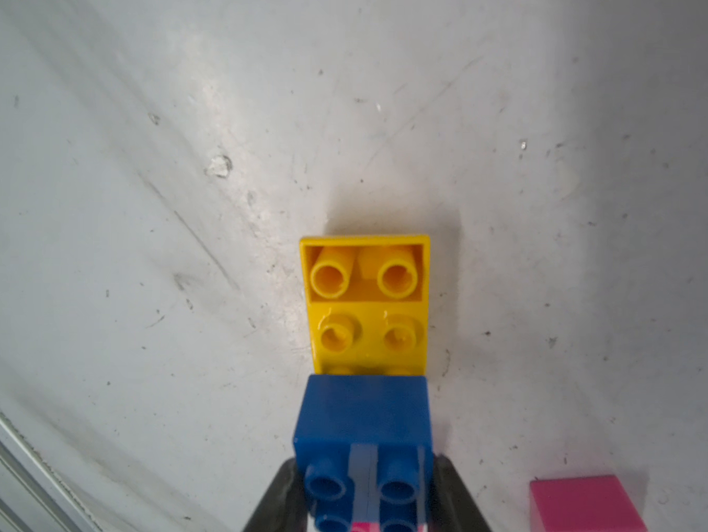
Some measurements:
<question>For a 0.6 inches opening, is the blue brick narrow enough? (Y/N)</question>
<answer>N</answer>
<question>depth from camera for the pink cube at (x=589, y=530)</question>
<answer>4.7 inches</answer>
